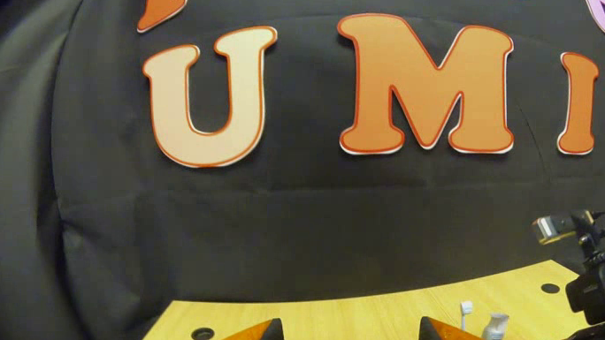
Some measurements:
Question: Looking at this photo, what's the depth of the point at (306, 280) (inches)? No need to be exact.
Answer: Estimated at 24 in.

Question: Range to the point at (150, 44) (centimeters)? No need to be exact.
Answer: It's 54 cm away.

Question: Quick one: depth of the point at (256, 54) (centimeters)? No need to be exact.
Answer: The depth is 52 cm.

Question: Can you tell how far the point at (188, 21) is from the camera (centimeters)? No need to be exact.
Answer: Its depth is about 52 cm.

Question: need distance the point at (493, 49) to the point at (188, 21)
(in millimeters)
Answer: Close to 660 mm.

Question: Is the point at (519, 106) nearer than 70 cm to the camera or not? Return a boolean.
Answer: True

